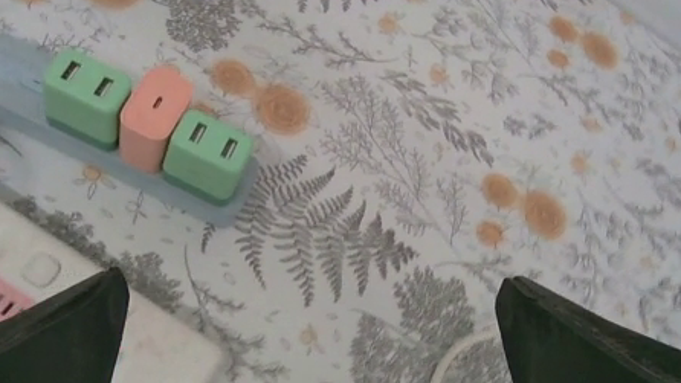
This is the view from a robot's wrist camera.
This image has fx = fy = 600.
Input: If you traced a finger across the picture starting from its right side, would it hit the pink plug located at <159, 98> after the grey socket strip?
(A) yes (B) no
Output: (B) no
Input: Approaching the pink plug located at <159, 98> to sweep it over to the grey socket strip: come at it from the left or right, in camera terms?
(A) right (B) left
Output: (A) right
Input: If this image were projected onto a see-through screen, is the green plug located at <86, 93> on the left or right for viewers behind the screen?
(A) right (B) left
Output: (A) right
